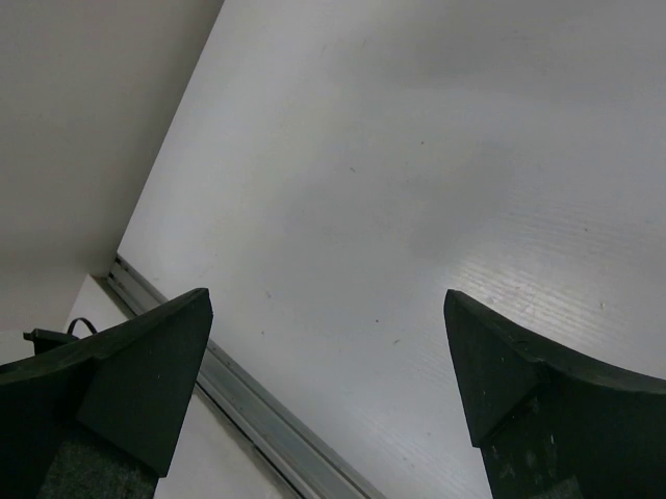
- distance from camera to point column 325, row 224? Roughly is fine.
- Approximately 419 millimeters.
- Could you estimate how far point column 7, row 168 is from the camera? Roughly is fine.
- Maybe 595 millimeters.
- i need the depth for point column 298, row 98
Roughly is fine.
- Close to 500 millimeters.
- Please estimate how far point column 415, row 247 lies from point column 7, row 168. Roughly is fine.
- Approximately 618 millimeters.
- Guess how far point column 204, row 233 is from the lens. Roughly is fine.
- The camera is 547 millimeters from point column 204, row 233.
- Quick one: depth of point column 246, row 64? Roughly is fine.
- Around 595 millimeters.
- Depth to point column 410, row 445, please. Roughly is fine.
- Roughly 309 millimeters.
